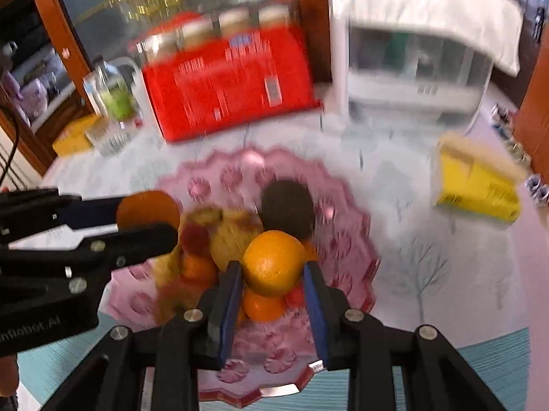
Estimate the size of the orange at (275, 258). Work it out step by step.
True size ~ 3.3 cm
Endpoints: (258, 294), (288, 234)
Size in pixels = sqrt((288 - 258)**2 + (294 - 234)**2) = 67 px
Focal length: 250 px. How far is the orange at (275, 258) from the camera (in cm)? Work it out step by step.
Depth = focal length * true size / size in pixels = 250 * 3.3 / 67 = 12.3 cm
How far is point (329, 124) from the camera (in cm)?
40.8
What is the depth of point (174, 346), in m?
0.06
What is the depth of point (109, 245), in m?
0.10
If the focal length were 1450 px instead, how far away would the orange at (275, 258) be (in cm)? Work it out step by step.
Depth = focal length * true size / size in pixels = 1450 * 3.3 / 67 = 71.4 cm
